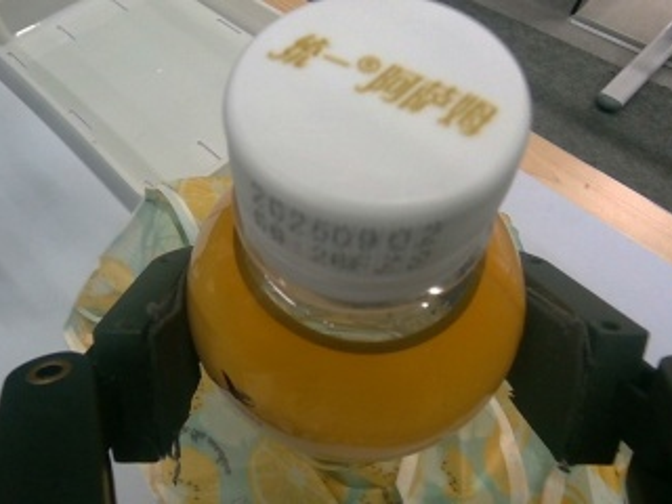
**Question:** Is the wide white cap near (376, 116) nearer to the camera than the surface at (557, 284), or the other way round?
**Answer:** wide white cap near (376, 116)

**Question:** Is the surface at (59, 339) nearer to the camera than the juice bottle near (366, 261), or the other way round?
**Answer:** juice bottle near (366, 261)

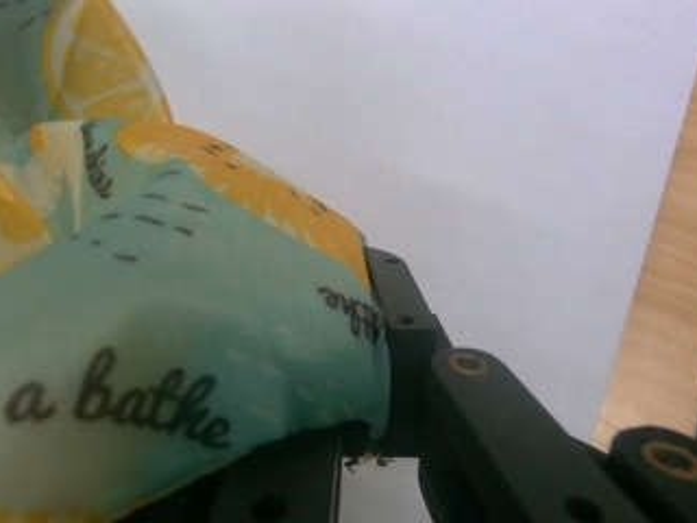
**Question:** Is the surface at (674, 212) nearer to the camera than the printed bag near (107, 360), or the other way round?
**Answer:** printed bag near (107, 360)

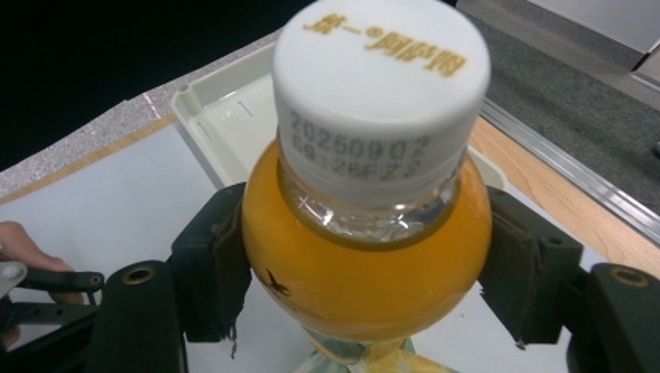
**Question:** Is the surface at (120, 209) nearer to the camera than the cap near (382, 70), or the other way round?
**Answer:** cap near (382, 70)

